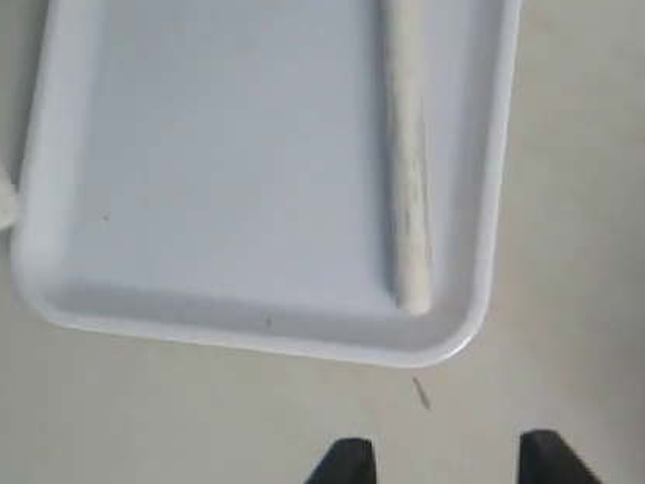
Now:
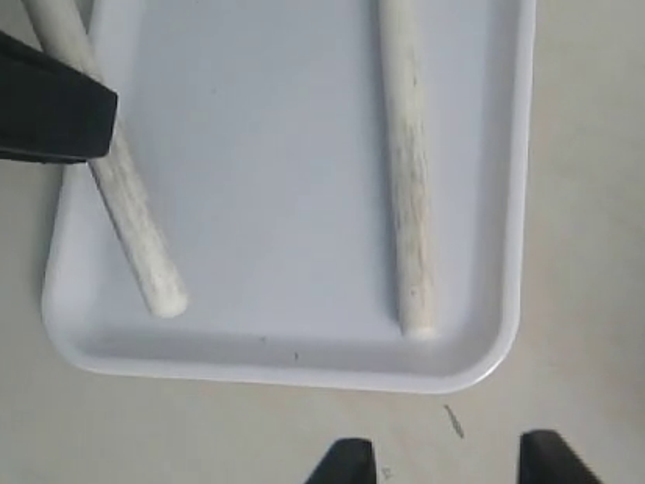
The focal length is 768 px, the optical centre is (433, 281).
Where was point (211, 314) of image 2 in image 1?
[185, 276]
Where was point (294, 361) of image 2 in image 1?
[267, 328]
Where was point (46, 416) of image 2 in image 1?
[14, 367]
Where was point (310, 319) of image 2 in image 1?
[284, 287]
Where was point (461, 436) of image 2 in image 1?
[428, 408]
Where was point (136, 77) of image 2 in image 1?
[112, 25]
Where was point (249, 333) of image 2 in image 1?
[222, 297]
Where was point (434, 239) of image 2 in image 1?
[412, 215]
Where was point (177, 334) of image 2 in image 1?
[150, 294]
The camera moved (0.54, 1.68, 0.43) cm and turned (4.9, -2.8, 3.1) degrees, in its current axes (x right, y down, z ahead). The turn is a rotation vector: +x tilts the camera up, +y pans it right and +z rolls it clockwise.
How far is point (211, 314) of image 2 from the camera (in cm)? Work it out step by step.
Match in image 1: (185, 276)
Lens distortion: small
Corrected for the turn = (185, 276) rotated by (-4.9, 2.8, -3.1) degrees = (227, 354)
Parallax in y = 354 - 314 = 40 px
Pixels from centre = 354 - 281 = 73 px
Depth = (focal length × move down - pixels from centre × move ahead) / parallax = (768 × 1.68 - 73 × 0.43) / 40 = (1290.24 - 31.39) / 40 = 1258.85 / 40 = 31.5 cm
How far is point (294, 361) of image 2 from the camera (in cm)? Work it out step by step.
Match in image 1: (267, 328)
Lens distortion: small
Corrected for the turn = (267, 328) rotated by (-4.9, 2.8, -3.1) degrees = (309, 402)
Parallax in y = 402 - 361 = 41 px
Pixels from centre = 402 - 281 = 121 px
Depth = (focal length × move down - pixels from centre × move ahead) / parallax = (768 × 1.68 - 121 × 0.43) / 41 = (1290.24 - 52.03) / 41 = 1238.21 / 41 = 30.2 cm
